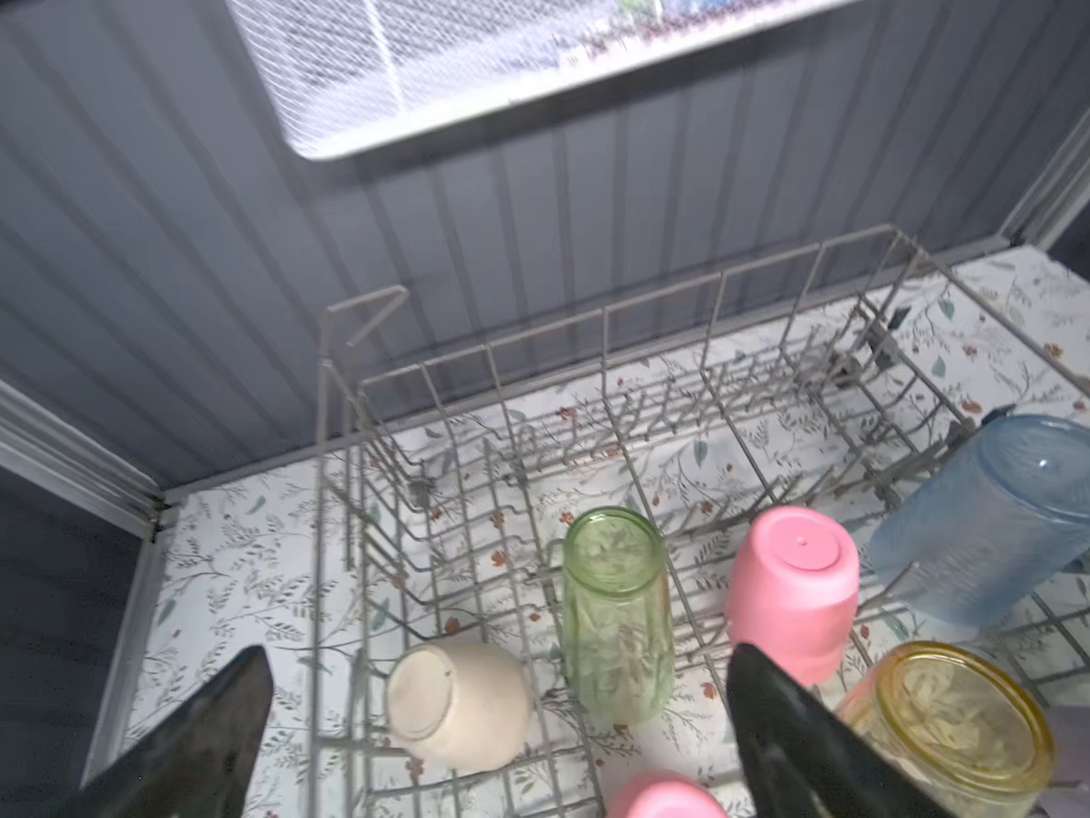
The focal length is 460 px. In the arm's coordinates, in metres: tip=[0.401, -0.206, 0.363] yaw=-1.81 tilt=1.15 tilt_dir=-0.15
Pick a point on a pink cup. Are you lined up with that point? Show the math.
Pink cup: pixel (794, 589)
Going straight down, the gripper lands at: (580, 769)
Gap right in the picture ≈ 0.145 m
Gap up in the picture ≈ 0.075 m
Picture right, in the arm's axes = (cos(yaw), sin(yaw)) = (cos(-1.81), sin(-1.81)) = (-0.237, -0.972)
Picture up, in the arm's axes = (-sin(yaw), cos(yaw)) = (0.972, -0.237)
Move = gap right × picture right + gap up × picture up = 0.145 × (-0.237, -0.972) + 0.075 × (0.972, -0.237) = (0.039, -0.159) m
New position = tip + move = (0.401, -0.206) + (0.039, -0.159) = (0.440, -0.365) m
Distance to move = √(0.039² + (-0.159)²) = 0.164 m
Lined up (within 0.02 m)? 0.164 ≥ 0.02, so no
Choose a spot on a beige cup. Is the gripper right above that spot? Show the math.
Beige cup: pixel (458, 703)
Going straight down, the gripper lands at: (580, 769)
Gap right in the picture ≈ -0.060 m
Gap up in the picture ≈ 0.024 m
Picture right, in the arm's axes = (cos(yaw), sin(yaw)) = (cos(-1.81), sin(-1.81)) = (-0.237, -0.972)
Picture up, in the arm's axes = (-sin(yaw), cos(yaw)) = (0.972, -0.237)
Move = gap right × picture right + gap up × picture up = -0.060 × (-0.237, -0.972) + 0.024 × (0.972, -0.237) = (0.038, 0.053) m
New position = tip + move = (0.401, -0.206) + (0.038, 0.053) = (0.439, -0.153) m
Distance to move = √(0.038² + 0.053²) = 0.065 m
Lined up (within 0.02 m)? 0.065 ≥ 0.02, so no
